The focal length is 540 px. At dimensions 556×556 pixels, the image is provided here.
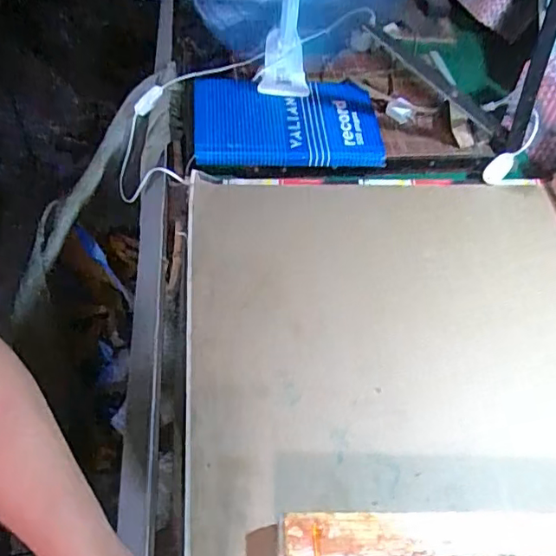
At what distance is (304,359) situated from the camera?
2.057 ft

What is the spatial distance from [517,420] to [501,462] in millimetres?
57

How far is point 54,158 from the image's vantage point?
191.7cm

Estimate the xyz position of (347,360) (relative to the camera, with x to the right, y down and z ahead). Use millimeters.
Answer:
(82, 98, 631)

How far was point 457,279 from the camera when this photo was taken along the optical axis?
715 mm

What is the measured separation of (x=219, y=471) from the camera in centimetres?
53.1

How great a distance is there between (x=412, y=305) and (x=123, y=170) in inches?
21.88

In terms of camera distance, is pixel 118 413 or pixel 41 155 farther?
pixel 41 155

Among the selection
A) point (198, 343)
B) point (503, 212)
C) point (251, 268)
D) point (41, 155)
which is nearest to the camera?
point (198, 343)

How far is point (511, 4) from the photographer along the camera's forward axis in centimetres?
109.8

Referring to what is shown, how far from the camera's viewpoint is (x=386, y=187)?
0.82m

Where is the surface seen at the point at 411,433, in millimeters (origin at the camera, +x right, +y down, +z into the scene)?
(145, 168, 575)

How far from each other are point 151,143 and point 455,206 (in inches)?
19.73

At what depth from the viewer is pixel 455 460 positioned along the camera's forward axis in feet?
1.82

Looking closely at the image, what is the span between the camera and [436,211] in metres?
0.79

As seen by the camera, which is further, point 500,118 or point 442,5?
point 442,5

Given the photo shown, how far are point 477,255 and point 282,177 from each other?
305 mm

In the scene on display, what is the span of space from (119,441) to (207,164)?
1.839 ft

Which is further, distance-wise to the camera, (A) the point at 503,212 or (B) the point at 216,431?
(A) the point at 503,212

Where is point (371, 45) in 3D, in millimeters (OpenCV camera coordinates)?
(172, -424, 990)

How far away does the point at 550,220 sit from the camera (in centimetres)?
77.5

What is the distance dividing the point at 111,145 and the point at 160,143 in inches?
4.19

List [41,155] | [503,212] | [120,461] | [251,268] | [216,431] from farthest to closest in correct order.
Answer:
1. [41,155]
2. [120,461]
3. [503,212]
4. [251,268]
5. [216,431]
